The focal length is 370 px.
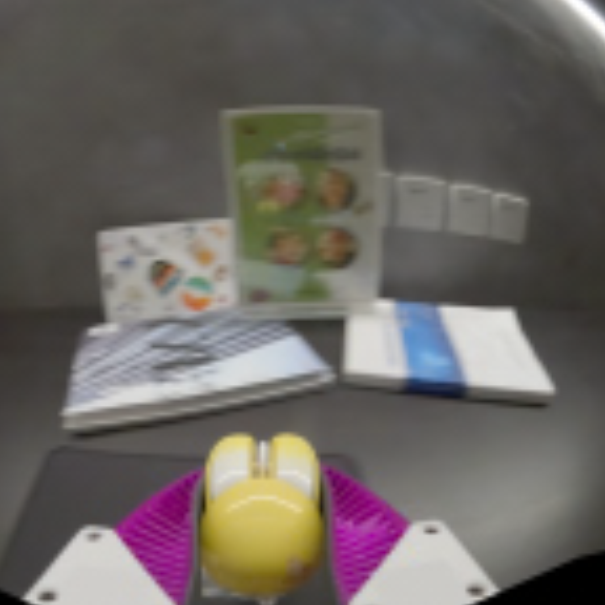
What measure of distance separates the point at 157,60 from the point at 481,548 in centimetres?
73.3

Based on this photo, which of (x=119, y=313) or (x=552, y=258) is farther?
(x=552, y=258)

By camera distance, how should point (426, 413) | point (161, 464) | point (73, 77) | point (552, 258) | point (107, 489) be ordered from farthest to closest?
point (552, 258)
point (73, 77)
point (426, 413)
point (161, 464)
point (107, 489)

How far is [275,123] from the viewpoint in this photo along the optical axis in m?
0.455

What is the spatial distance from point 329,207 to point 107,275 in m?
0.355

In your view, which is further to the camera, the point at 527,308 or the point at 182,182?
the point at 527,308

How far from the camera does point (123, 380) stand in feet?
1.272

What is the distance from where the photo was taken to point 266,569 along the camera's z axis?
97 millimetres

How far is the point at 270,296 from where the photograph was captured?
0.555m

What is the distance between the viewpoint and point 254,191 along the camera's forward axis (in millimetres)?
491

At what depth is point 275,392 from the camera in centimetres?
39.9

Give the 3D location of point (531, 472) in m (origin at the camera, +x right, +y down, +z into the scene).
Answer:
(0.252, 0.170, 0.300)

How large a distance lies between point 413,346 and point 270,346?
194mm

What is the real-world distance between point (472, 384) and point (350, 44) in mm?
534

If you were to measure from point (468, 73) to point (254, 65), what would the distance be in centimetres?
37.9

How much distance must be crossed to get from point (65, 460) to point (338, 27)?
0.696 meters

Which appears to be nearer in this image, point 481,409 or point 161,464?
point 161,464

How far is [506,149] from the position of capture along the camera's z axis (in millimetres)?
570

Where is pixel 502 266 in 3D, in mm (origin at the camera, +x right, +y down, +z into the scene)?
(406, -78, 661)

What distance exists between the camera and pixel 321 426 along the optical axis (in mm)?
364

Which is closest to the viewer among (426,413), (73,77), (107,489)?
(107,489)

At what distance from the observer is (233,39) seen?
1.512 feet

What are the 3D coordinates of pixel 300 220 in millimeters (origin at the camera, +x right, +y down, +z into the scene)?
(-1, -116, 514)
